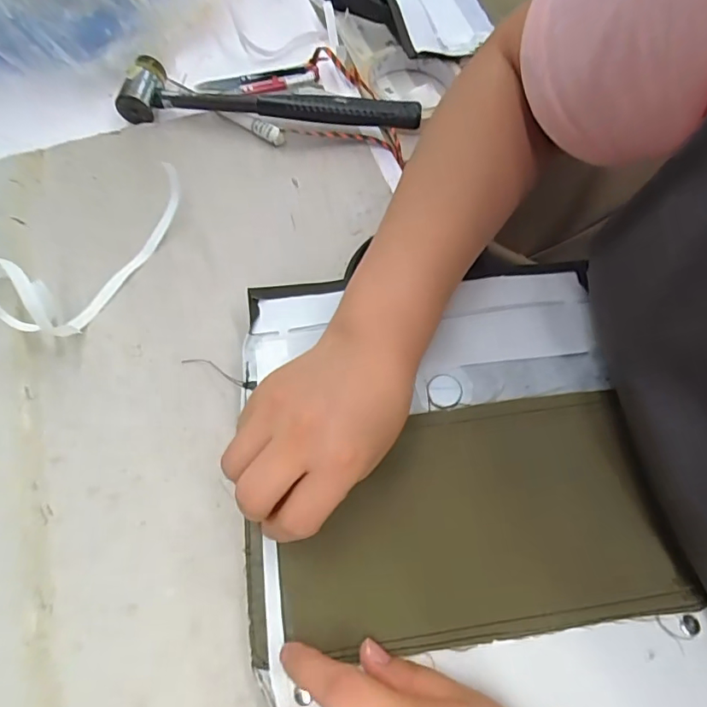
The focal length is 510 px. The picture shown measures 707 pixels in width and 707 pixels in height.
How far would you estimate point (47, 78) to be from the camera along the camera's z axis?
42.0 cm

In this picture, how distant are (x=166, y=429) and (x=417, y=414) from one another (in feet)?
0.513

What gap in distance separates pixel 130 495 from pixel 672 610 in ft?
0.993

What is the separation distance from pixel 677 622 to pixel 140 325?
1.184 ft

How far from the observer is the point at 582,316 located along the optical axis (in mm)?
338

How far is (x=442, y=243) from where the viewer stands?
0.295 metres

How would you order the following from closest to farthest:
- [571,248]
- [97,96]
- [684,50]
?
[684,50]
[97,96]
[571,248]

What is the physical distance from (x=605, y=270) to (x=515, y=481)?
12.9 cm

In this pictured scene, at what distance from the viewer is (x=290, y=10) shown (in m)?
0.516

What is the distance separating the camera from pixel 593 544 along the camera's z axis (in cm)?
28.0

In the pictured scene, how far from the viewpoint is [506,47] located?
11.70 inches

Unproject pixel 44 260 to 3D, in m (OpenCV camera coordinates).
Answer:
(-0.222, -0.067, 0.365)

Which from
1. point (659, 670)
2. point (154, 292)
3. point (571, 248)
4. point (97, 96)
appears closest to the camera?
point (659, 670)

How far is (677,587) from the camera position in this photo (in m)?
0.268

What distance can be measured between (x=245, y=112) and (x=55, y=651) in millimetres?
385

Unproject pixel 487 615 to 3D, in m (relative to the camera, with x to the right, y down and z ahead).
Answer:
(0.071, 0.137, 0.266)

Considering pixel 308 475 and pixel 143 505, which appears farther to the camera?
pixel 143 505

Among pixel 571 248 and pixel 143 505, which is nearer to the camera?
pixel 143 505

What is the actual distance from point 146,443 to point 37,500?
6.7cm

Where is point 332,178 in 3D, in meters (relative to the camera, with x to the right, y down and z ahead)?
(-0.016, -0.137, 0.397)

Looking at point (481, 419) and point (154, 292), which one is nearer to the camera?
point (481, 419)

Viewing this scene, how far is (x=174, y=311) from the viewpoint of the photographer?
0.353 meters

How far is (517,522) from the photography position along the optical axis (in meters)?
0.287
